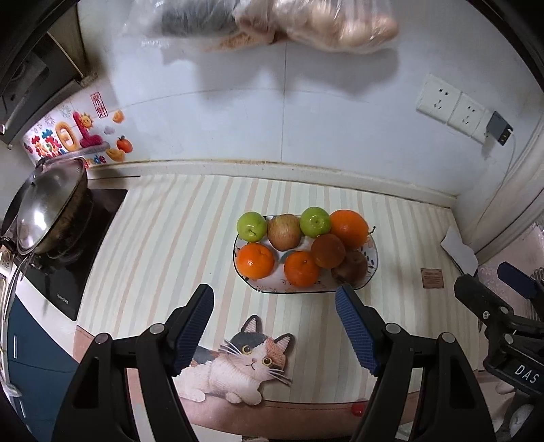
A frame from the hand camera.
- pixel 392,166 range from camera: 17.0 in
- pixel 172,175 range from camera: 20.6 in
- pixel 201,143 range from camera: 17.7 in
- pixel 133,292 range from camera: 13.8 in
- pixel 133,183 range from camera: 20.2 in
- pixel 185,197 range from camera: 19.0 in
